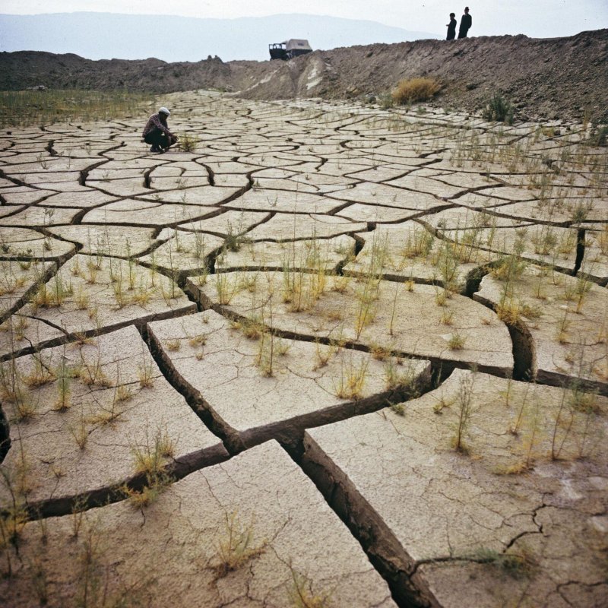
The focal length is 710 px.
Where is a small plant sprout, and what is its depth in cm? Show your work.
Position in the image: (463, 410)
Endpoints: (459, 451), (472, 370)
Apparent size = sqrt((472 - 459)^2 + (451 - 370)^2) = 82 px
Physical size: about 32.9 cm
Depth = focal length * physical size / apparent size = 710 * 32.9 / 82 = 284.9 cm
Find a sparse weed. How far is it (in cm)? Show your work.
Position in the image: (236, 545)
Endpoints: (225, 575), (251, 519)
Apparent size = sqrt((251 - 225)^2 + (575 - 519)^2) = 62 px
Physical size: about 22.3 cm
Depth = focal length * physical size / apparent size = 710 * 22.3 / 62 = 255.4 cm
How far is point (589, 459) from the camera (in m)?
2.774
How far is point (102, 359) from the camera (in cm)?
319.7
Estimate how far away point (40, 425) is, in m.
2.895
